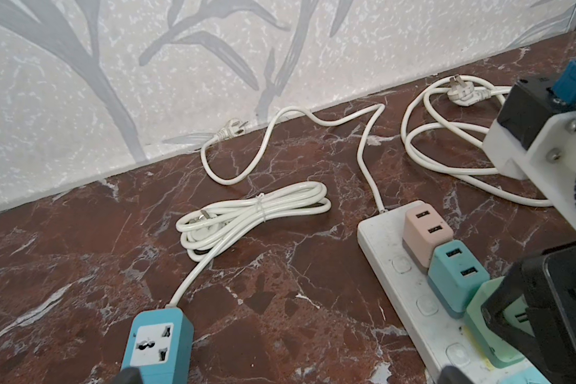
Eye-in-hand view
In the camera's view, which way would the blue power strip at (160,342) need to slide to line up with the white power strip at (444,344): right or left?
right
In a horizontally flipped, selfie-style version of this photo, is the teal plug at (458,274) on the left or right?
left
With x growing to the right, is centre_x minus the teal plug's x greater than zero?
no
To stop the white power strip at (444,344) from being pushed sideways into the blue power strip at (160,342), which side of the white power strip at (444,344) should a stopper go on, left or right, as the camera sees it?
left
